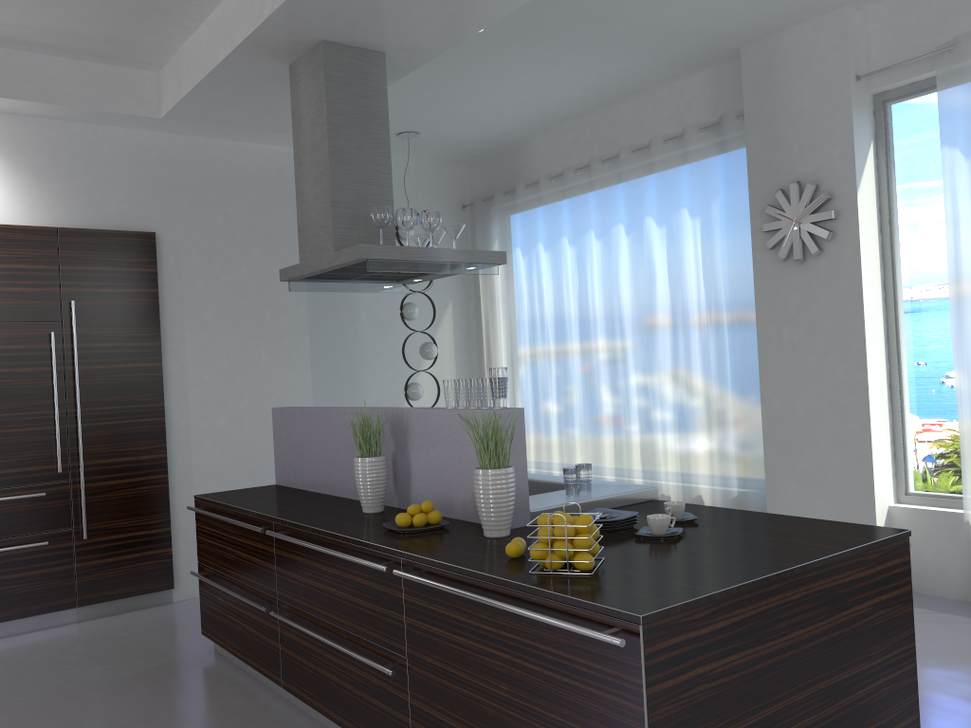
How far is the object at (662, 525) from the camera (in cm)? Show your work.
Edges: (636, 531), (682, 533)
Physical size ~ 15.5 cm
Apparent size = sqrt((682 - 636)**2 + (533 - 531)**2) = 46 px
Focal length ~ 840 px
Distance from the camera = focal length * physical size / apparent size = 840 * 15.5 / 46 = 283.0 cm
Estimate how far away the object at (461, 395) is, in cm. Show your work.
Edges: (461, 378), (462, 408)
Physical size ~ 12.2 cm
Apparent size = sqrt((462 - 461)**2 + (408 - 378)**2) = 30 px
Distance from the camera = focal length * physical size / apparent size = 840 * 12.2 / 30 = 341.6 cm
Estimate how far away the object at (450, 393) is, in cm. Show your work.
Edges: (448, 379), (451, 408)
Physical size ~ 12.2 cm
Apparent size = sqrt((451 - 448)**2 + (408 - 379)**2) = 29 px
Distance from the camera = focal length * physical size / apparent size = 840 * 12.2 / 29 = 353.4 cm
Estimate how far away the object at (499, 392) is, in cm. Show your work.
Edges: (497, 377), (498, 408)
Physical size ~ 11.7 cm
Apparent size = sqrt((498 - 497)**2 + (408 - 377)**2) = 31 px
Distance from the camera = focal length * physical size / apparent size = 840 * 11.7 / 31 = 317.0 cm
